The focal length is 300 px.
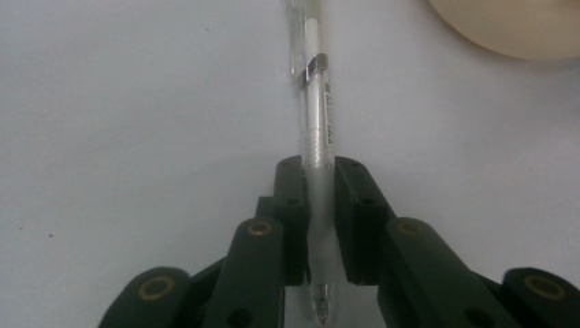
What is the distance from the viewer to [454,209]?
113mm

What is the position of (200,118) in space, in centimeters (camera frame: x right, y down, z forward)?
(-3.4, -1.8, 11.3)

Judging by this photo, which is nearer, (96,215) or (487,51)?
(96,215)

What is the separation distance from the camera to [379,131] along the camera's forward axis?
11.6cm

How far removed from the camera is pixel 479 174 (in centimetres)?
11.6

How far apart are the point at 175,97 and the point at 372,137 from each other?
7.8cm

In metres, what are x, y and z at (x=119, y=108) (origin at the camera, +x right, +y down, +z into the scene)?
(-0.065, -0.021, 0.112)

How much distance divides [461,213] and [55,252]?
0.486 ft

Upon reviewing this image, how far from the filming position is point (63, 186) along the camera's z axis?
0.106 meters

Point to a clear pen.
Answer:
(318, 123)

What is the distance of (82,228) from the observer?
0.104m

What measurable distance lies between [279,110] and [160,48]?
5.3 cm

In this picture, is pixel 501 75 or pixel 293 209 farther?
pixel 501 75

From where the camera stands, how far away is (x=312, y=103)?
0.109 m

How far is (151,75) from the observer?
11.4cm

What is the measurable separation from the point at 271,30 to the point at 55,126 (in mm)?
90

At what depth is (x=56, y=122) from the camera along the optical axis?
0.109 m
